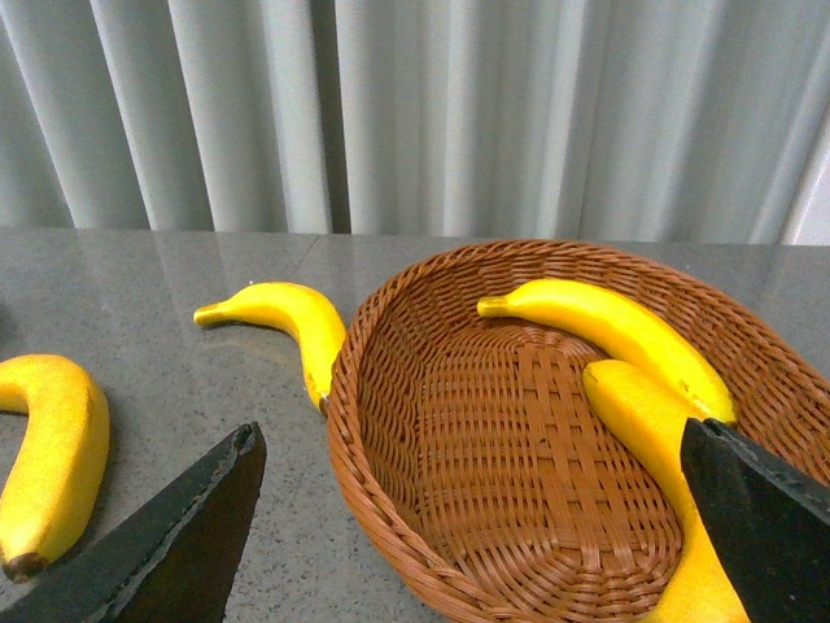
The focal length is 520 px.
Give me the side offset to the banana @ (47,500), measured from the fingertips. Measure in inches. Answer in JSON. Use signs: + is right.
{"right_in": -7.3}
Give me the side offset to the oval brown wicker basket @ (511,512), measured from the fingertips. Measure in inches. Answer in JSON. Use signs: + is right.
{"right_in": 1.6}
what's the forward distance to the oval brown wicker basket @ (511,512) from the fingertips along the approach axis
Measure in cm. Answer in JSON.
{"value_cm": 10.2}
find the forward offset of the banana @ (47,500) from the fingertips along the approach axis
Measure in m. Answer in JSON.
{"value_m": 0.093}
